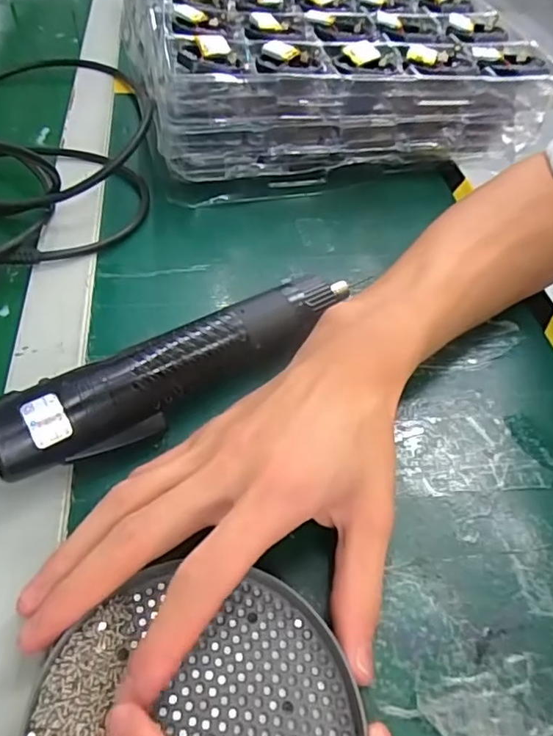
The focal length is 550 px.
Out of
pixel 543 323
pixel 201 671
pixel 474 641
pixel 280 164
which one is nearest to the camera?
pixel 201 671

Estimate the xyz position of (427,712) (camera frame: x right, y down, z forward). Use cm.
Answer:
(5.5, 12.8, 21.9)

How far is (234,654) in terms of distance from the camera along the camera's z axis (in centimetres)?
21.8

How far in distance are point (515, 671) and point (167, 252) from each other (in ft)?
0.982

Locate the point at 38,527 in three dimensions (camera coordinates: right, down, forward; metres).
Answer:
(-0.107, 0.071, 0.246)

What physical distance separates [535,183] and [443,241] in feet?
0.277

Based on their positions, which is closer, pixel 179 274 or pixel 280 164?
pixel 179 274

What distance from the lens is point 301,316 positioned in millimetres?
306

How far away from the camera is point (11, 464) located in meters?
0.236

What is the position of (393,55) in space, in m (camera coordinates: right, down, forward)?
(0.090, -0.243, 0.415)

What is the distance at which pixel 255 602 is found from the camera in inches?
9.02

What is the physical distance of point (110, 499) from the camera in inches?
8.96

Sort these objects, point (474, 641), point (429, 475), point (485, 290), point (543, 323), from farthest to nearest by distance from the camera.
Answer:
point (543, 323), point (485, 290), point (429, 475), point (474, 641)

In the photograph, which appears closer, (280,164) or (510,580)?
(510,580)

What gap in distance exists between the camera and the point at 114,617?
0.218 metres

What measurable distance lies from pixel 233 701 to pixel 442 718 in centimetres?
7.8

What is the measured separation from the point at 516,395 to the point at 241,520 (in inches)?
7.63

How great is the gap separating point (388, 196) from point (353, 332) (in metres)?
0.223

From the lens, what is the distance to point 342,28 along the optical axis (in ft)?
1.488

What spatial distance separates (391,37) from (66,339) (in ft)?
1.170

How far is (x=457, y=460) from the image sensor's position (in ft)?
0.952

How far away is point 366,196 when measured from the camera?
447mm

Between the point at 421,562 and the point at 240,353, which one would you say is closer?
the point at 421,562
